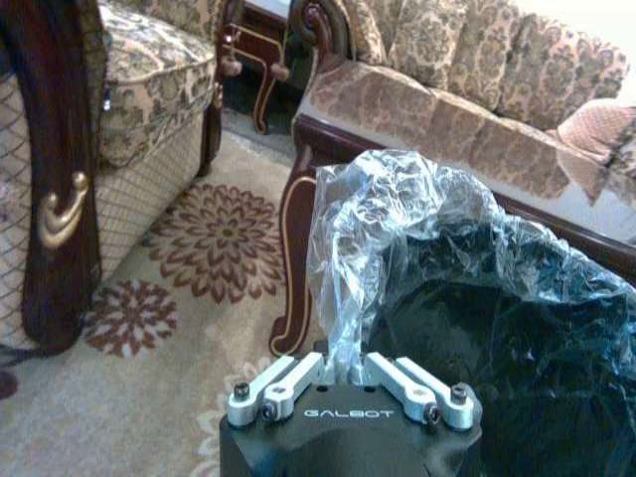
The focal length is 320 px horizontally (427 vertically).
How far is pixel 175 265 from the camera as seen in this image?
0.99 meters

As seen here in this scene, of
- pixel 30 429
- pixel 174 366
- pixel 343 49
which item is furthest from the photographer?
pixel 343 49

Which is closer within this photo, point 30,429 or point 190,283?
point 30,429

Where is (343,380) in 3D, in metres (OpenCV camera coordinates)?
(0.011, 0.056, 0.171)

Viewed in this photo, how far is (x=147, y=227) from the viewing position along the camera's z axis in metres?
0.99

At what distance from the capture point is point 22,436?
1.953 feet

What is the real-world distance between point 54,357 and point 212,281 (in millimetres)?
399

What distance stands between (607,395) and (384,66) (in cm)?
182.6

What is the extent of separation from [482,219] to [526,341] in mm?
77

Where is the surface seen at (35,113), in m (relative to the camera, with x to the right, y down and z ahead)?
(-0.471, -0.153, 0.523)

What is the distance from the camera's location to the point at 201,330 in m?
0.87

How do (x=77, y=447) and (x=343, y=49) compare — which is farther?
(x=343, y=49)

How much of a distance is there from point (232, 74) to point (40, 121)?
982mm

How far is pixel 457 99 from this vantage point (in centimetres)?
190.0

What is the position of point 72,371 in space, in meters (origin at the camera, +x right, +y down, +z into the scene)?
(-0.552, 0.219, 0.700)

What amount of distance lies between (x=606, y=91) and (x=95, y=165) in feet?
9.34

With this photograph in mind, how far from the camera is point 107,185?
0.74 metres

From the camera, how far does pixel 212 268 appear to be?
1.04 metres

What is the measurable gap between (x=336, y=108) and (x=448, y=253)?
0.55 meters

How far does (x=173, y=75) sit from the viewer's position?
2.673 feet

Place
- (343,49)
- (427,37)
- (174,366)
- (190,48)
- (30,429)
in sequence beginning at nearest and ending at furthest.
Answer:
(30,429), (174,366), (190,48), (343,49), (427,37)

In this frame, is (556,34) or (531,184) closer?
(531,184)

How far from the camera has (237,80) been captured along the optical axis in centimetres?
181.9
